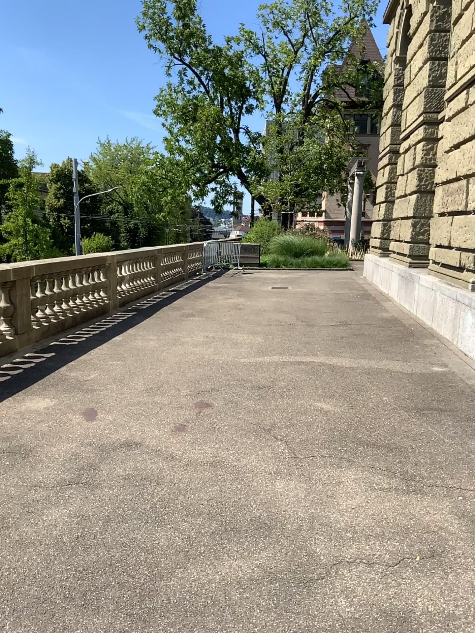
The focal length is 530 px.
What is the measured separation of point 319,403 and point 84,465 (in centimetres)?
207

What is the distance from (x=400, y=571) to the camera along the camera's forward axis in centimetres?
237

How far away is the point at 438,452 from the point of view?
356 centimetres

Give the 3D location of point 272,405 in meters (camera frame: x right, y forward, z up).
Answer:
(0.31, 4.60, -0.84)

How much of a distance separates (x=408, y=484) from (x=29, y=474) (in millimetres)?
2346

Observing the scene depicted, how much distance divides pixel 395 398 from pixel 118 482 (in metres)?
2.61

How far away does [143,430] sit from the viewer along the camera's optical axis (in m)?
3.96

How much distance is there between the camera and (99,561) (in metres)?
2.46

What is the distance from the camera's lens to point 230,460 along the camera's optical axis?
3498mm

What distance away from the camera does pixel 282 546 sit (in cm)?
256

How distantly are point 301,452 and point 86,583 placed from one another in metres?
1.73

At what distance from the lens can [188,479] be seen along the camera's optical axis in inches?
127

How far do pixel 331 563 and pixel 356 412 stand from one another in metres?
2.03

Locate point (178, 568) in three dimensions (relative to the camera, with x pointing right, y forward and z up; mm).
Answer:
(-265, 2391, -1177)

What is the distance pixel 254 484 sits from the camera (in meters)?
3.16

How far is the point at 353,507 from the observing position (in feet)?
9.49

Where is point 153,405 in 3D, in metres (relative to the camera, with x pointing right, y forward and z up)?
(-0.73, 4.64, -0.85)
